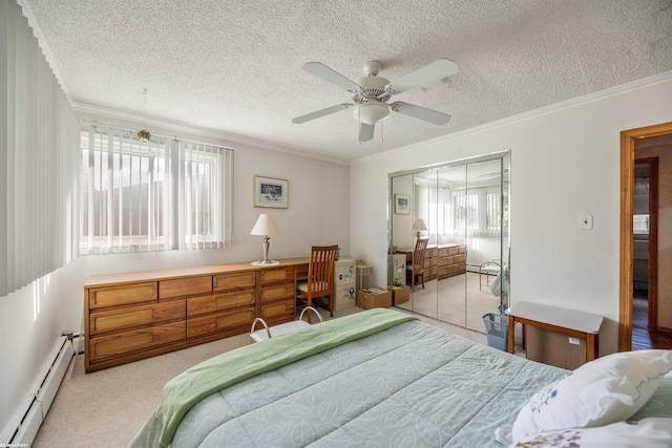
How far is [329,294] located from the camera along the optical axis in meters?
3.71

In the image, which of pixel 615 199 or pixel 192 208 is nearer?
pixel 615 199

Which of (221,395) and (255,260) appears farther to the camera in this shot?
(255,260)

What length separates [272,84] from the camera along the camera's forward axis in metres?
2.19

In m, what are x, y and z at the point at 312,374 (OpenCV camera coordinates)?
(-0.12, 0.73, 1.30)

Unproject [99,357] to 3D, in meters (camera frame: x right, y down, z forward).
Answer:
(-2.08, 1.17, 2.34)

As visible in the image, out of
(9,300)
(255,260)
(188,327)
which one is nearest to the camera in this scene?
(9,300)

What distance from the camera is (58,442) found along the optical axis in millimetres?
1601

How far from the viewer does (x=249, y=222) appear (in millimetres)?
3777

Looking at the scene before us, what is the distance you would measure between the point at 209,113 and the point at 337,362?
2.70 meters

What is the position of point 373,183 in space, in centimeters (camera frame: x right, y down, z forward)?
(63, -69, 452)

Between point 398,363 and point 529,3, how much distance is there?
2.00 meters

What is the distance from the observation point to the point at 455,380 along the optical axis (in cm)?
128

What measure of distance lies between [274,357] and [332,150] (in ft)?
11.0

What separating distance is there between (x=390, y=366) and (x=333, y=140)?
9.70 feet

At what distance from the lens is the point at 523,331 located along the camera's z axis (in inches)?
103

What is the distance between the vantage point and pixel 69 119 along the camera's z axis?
2.26 m

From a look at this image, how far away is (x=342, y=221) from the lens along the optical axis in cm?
492

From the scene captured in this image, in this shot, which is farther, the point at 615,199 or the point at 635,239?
the point at 635,239

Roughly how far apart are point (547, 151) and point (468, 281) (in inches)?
64.9

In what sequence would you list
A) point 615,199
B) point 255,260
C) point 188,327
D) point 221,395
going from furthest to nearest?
point 255,260 > point 188,327 > point 615,199 > point 221,395

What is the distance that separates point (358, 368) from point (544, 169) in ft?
8.80

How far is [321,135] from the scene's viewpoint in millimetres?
3467
